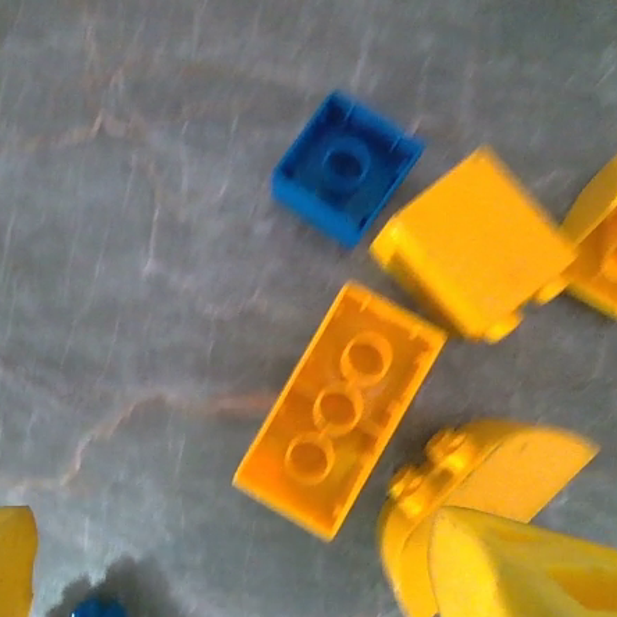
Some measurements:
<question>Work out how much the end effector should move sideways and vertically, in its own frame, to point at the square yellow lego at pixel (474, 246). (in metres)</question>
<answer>Right: 0.063 m, up: 0.030 m</answer>
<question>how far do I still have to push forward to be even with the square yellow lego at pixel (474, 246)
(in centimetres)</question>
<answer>6.8 cm</answer>
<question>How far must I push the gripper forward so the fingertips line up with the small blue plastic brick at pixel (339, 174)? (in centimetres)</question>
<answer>9.4 cm</answer>
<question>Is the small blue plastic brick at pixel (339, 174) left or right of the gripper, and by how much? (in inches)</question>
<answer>Right: 1.2 in</answer>
